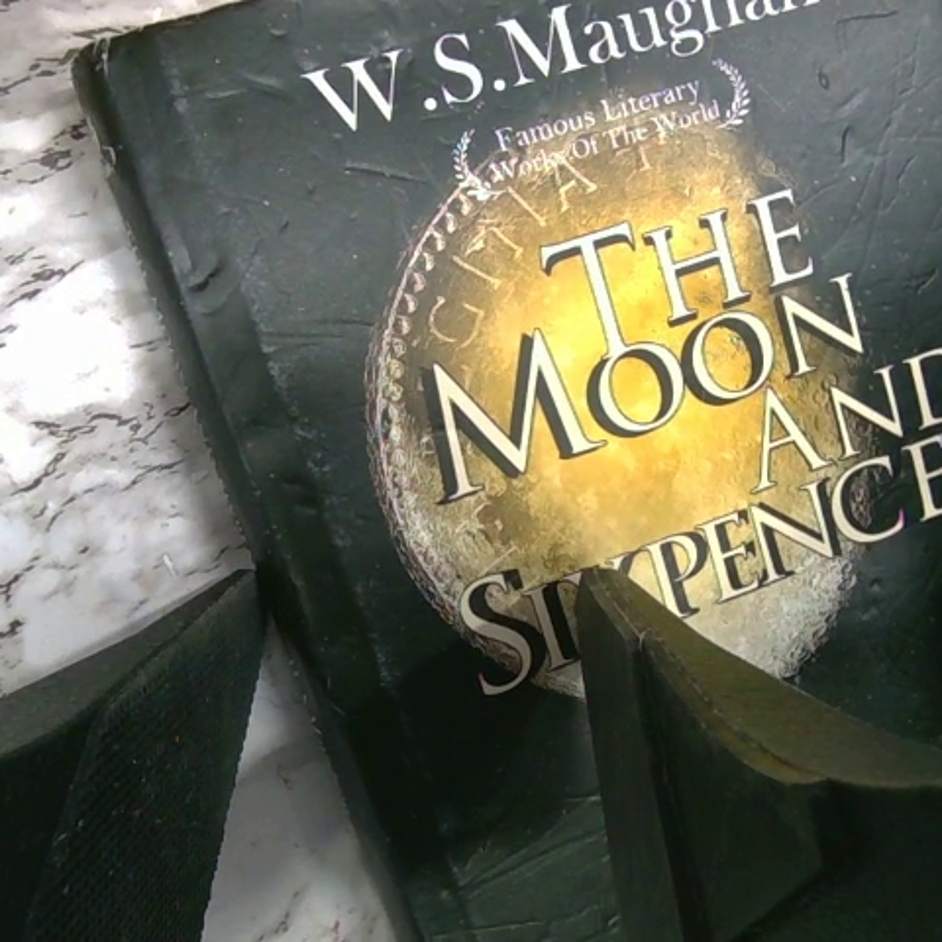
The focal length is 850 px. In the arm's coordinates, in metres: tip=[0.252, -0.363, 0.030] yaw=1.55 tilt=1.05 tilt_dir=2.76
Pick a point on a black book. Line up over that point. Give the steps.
Black book: pixel (577, 250)
Spot straight below the gripper: (419, 587)
Error right in the picture ≈ 0.019 m
Error up in the picture ≈ 0.057 m
Picture right, in the arm's axes = (cos(yaw), sin(yaw)) = (cos(1.55), sin(1.55)) = (0.021, 1.000)
Picture up, in the arm's axes = (-sin(yaw), cos(yaw)) = (-1.000, 0.021)
Move = error right · picture right + error up · picture up = 0.019 · (0.021, 1.000) + 0.057 · (-1.000, 0.021) = (-0.057, 0.020) m
New position = tip + move = (0.252, -0.363) + (-0.057, 0.020) = (0.195, -0.343) m
Length of the move = √((-0.057)² + 0.020²) = 0.060 m
Lined up before the move (within 0.02 m)? 0.060 ≥ 0.02, so no
